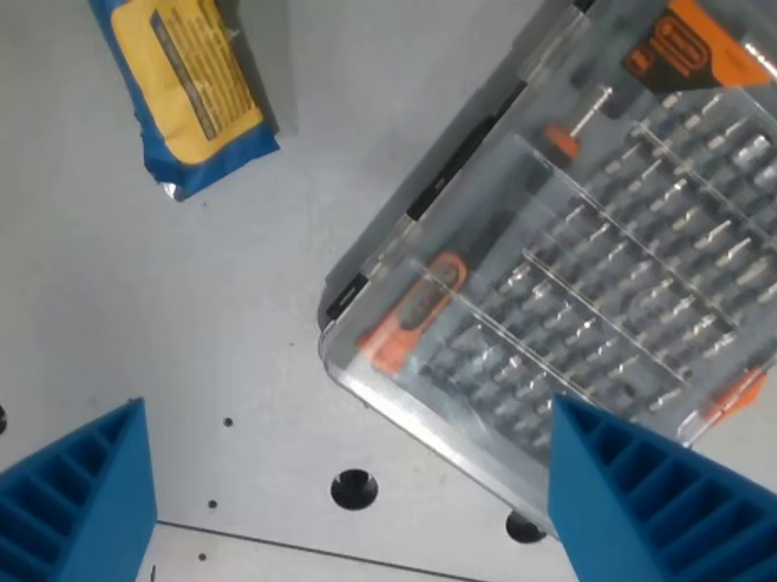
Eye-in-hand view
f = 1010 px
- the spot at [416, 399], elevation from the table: 2 cm
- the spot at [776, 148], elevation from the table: 2 cm
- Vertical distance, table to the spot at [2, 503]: 24 cm
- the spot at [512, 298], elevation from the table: 2 cm
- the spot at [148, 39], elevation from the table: 3 cm
